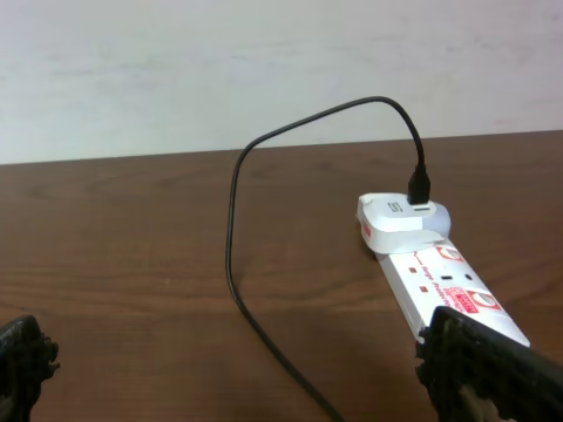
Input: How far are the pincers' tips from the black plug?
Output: 11.4 inches.
